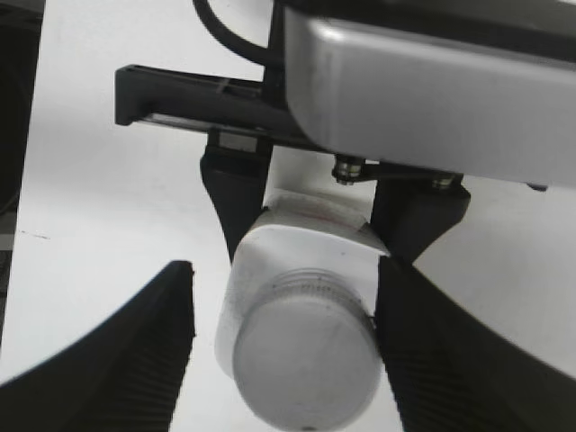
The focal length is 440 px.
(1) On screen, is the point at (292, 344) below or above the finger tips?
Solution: below
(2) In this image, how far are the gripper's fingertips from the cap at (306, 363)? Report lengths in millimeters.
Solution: 19
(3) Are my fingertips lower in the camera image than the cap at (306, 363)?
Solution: no
